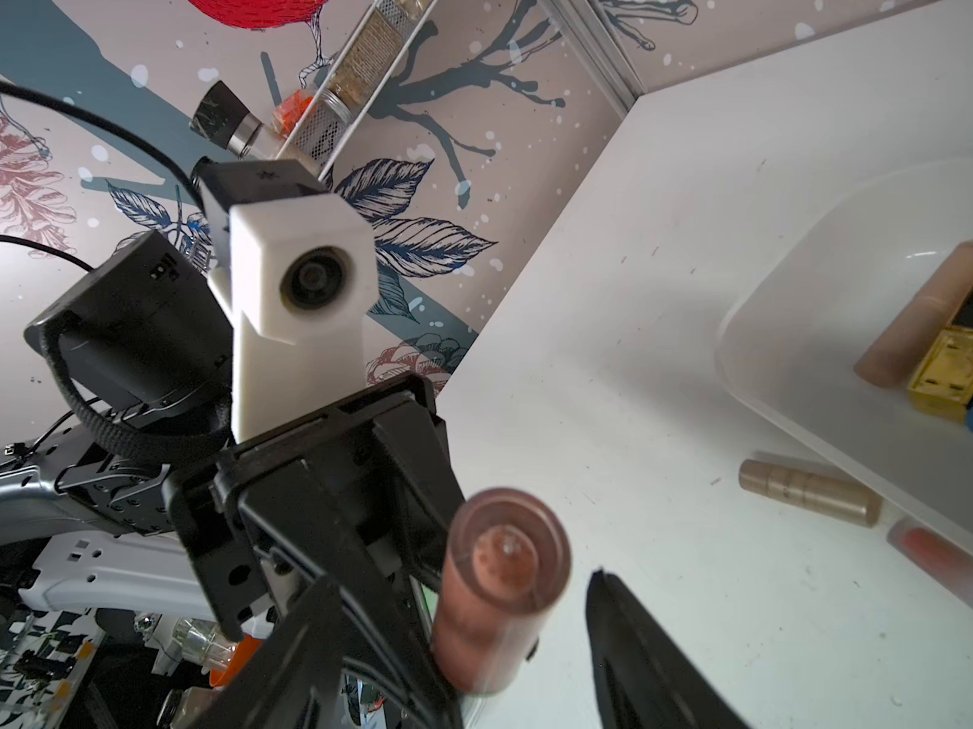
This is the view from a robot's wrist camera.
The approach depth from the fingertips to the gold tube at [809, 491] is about 0.12 m.
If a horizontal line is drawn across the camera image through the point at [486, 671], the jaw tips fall above it.
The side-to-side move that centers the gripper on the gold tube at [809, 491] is 0.20 m to the right.
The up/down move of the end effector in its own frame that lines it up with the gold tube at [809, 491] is 0.08 m down.
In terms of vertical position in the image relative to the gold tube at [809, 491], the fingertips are further down.
